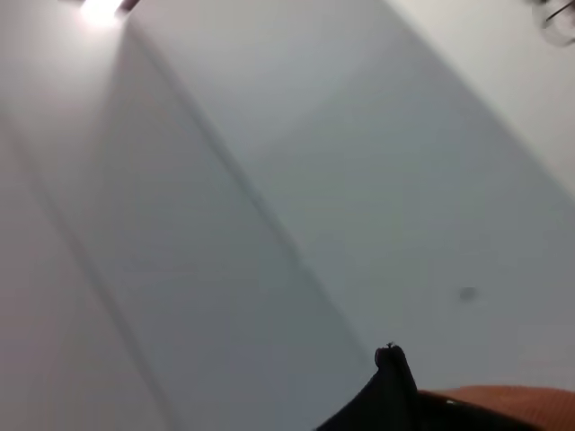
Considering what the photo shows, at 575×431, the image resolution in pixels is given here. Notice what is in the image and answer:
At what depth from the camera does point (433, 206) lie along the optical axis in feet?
2.818

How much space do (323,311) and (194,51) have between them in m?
0.569

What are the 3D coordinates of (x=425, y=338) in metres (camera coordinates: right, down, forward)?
(0.223, 0.186, 0.854)

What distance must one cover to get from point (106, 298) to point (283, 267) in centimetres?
29.3

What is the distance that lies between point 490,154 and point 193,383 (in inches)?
21.75

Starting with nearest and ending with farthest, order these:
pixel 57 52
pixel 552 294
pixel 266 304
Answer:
pixel 552 294 < pixel 266 304 < pixel 57 52

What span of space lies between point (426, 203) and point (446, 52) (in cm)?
24.2

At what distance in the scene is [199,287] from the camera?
0.868 m

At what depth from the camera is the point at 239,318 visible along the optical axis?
2.803ft

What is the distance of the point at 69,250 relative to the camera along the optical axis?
821mm

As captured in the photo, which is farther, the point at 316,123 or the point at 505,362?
the point at 316,123

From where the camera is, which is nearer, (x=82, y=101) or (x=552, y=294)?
(x=552, y=294)

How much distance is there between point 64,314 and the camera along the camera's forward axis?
0.800 m

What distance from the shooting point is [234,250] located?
0.923m

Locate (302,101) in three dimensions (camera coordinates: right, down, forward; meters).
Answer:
(0.037, -0.209, 0.975)

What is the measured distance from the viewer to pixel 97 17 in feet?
3.464

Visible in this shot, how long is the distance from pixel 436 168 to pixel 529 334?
27.8 centimetres

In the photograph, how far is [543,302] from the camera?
0.784 metres

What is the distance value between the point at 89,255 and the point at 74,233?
40mm

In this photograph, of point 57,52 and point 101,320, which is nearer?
point 101,320

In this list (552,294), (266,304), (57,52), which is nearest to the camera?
(552,294)

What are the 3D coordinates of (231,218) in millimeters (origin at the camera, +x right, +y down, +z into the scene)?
(-87, 1, 950)

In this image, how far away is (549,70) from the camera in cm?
81.1
